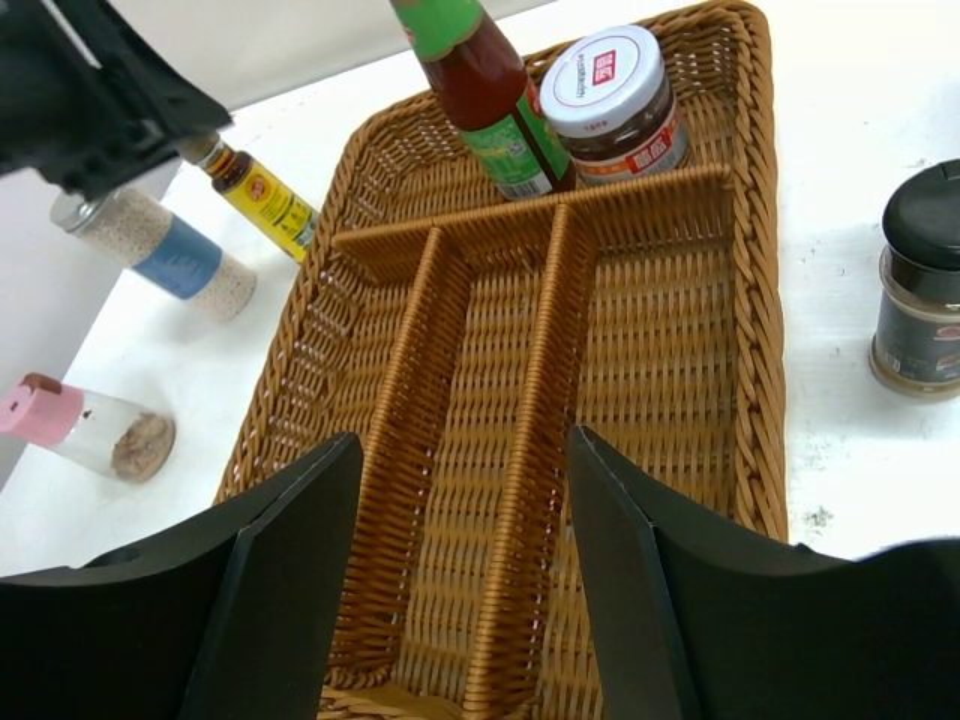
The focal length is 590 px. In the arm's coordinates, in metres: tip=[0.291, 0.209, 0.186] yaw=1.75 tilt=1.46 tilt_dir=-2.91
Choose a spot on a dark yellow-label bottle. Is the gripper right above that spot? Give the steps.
Dark yellow-label bottle: pixel (266, 197)
Going straight down, the gripper lands at: (644, 577)
Error right in the picture ≈ -0.212 m
Error up in the picture ≈ 0.282 m
Picture right, in the arm's axes = (cos(yaw), sin(yaw)) = (cos(1.75), sin(1.75)) = (-0.178, 0.984)
Picture up, in the arm's axes = (-sin(yaw), cos(yaw)) = (-0.984, -0.178)
Move = error right * picture right + error up * picture up = -0.212 * (-0.178, 0.984) + 0.282 * (-0.984, -0.178) = (-0.240, -0.259) m
New position = tip + move = (0.291, 0.209) + (-0.240, -0.259) = (0.051, -0.050) m
Length of the move = sqrt((-0.240)^2 + (-0.259)^2) = 0.353 m
Lined up (within 0.02 m)? 0.353 >= 0.02, so no
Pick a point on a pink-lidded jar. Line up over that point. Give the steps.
Pink-lidded jar: pixel (90, 428)
Going straight down, the gripper lands at: (644, 577)
Error right in the picture ≈ -0.379 m
Error up in the picture ≈ 0.140 m
Picture right, in the arm's axes = (cos(yaw), sin(yaw)) = (cos(1.75), sin(1.75)) = (-0.178, 0.984)
Picture up, in the arm's axes = (-sin(yaw), cos(yaw)) = (-0.984, -0.178)
Move = error right * picture right + error up * picture up = -0.379 * (-0.178, 0.984) + 0.140 * (-0.984, -0.178) = (-0.070, -0.398) m
New position = tip + move = (0.291, 0.209) + (-0.070, -0.398) = (0.221, -0.189) m
Length of the move = sqrt((-0.070)^2 + (-0.398)^2) = 0.404 m
Lined up before moving (within 0.02 m)? 0.404 >= 0.02, so no
